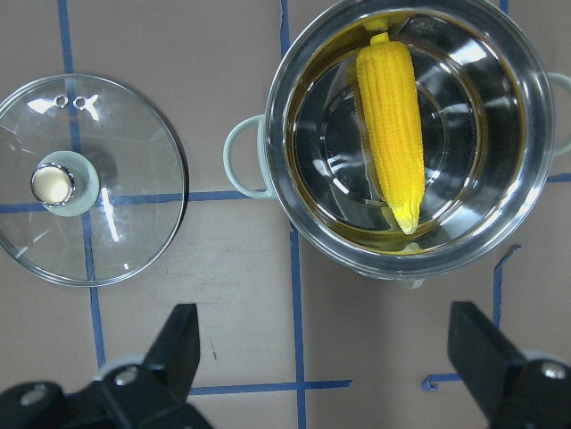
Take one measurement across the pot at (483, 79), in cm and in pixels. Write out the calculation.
Physical span ~ 23.7 cm
Opposite edges: (291, 46), (527, 213)
Apparent span = sqrt((527 - 291)**2 + (213 - 46)**2) = 289 px
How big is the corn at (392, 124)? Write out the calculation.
Physical span ~ 18.5 cm
Opposite edges: (379, 34), (408, 233)
Apparent span = sqrt((408 - 379)**2 + (233 - 34)**2) = 201 px
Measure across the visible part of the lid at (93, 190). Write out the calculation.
Physical span ~ 23.6 cm
Opposite edges: (93, 76), (93, 285)
Apparent span = 285 - 76 = 209 px
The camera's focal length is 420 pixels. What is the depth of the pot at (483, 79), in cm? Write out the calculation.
Depth = focal length * physical span / apparent span = 420 * 23.7 / 289 = 34.4 cm
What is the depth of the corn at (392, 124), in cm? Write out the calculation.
Depth = focal length * physical span / apparent span = 420 * 18.5 / 201 = 38.7 cm
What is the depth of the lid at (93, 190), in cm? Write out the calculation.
Depth = focal length * physical span / apparent span = 420 * 23.6 / 209 = 47.4 cm
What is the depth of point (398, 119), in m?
0.374
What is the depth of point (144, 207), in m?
0.475
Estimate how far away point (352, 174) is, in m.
0.448
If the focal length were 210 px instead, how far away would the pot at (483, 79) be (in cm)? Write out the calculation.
Depth = focal length * physical span / apparent span = 210 * 23.7 / 289 = 17.2 cm
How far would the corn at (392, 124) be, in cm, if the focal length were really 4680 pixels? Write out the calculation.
Depth = focal length * physical span / apparent span = 4680 * 18.5 / 201 = 430.7 cm
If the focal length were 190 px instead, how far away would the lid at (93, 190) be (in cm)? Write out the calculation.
Depth = focal length * physical span / apparent span = 190 * 23.6 / 209 = 21.5 cm
